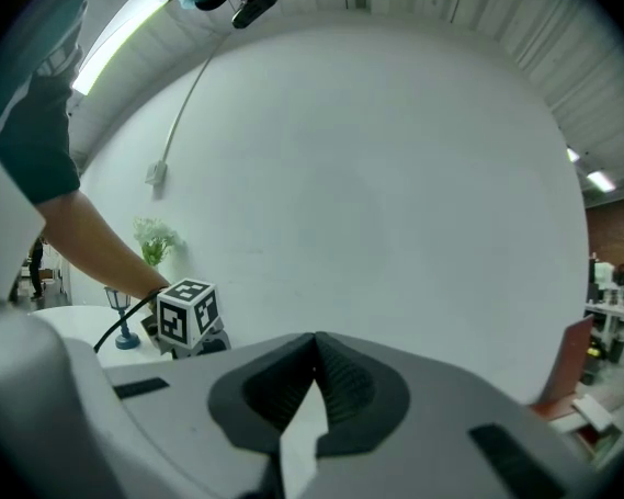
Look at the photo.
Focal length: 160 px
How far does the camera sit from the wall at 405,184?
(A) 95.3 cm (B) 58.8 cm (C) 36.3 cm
C
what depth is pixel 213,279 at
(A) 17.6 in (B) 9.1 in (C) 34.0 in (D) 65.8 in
A
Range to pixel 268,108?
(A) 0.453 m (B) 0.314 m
A
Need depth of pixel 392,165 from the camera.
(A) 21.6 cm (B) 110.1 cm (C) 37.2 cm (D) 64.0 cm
C
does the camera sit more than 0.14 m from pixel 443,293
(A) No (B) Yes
B
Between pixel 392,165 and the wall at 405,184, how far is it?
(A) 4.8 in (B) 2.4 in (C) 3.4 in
B
